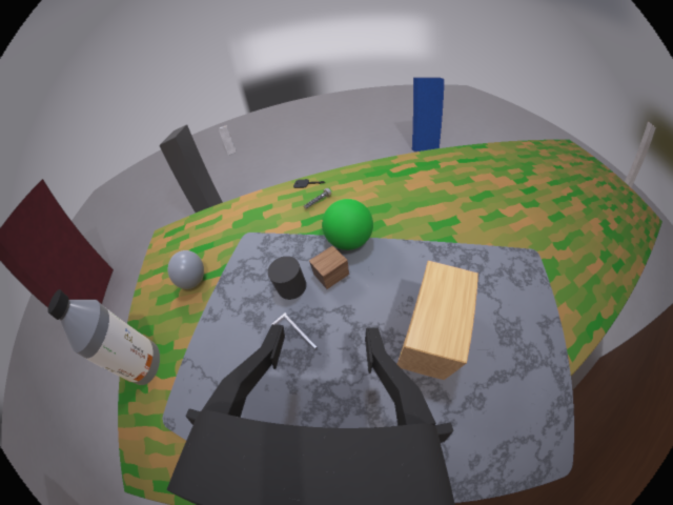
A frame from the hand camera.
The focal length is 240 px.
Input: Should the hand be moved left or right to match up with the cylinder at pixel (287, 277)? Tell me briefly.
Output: The cylinder at pixel (287, 277) lies to the gripper's left.
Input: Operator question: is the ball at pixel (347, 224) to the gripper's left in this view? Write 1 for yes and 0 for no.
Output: 0
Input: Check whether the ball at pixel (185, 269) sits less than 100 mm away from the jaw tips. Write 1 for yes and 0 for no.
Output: 0
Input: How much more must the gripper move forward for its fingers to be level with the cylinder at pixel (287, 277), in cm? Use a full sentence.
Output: Depth-wise, along the approach, the cylinder at pixel (287, 277) lies in front of the fingers by 9.7 cm.
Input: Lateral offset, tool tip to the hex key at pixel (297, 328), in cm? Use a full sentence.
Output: The left-right offset of the hex key at pixel (297, 328) with respect to the end effector is 3.6 cm left.
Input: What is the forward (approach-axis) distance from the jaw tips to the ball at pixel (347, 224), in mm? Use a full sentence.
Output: To be level with the ball at pixel (347, 224), the gripper must still advance 136 mm.
